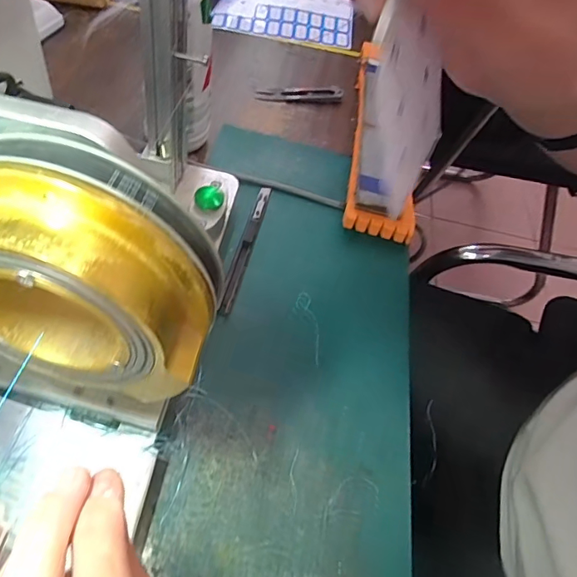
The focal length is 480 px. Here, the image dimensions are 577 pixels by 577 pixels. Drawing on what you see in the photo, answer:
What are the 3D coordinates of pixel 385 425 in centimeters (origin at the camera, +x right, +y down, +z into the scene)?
(6.0, 8.8, 33.7)

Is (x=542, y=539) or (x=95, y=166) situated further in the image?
(x=542, y=539)

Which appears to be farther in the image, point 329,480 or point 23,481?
point 329,480

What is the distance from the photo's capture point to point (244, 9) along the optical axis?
637 millimetres

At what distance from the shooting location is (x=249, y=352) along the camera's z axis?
35.1 centimetres

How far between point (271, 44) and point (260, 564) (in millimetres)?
588

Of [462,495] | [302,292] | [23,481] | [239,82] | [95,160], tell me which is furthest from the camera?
[239,82]

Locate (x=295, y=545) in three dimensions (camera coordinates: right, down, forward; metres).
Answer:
(0.001, 0.145, 0.292)

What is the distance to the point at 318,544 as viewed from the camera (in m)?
0.295

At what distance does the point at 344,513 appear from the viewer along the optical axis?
1.008ft

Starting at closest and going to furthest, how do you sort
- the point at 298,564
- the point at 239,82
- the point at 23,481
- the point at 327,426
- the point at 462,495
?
the point at 23,481 < the point at 298,564 < the point at 327,426 < the point at 462,495 < the point at 239,82

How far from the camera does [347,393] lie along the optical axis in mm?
344

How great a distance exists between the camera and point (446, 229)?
1450mm

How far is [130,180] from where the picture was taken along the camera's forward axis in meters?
0.159

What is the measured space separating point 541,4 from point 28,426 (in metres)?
0.313

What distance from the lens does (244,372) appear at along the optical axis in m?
0.341

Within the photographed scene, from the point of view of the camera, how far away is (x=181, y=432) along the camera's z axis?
312 millimetres

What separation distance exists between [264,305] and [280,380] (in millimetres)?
66

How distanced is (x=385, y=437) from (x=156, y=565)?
158 millimetres

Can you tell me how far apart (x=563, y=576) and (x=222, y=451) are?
225 mm

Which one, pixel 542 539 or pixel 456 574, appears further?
pixel 456 574

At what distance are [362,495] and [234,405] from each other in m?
0.095

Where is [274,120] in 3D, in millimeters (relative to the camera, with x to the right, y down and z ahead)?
(-18, -189, 524)
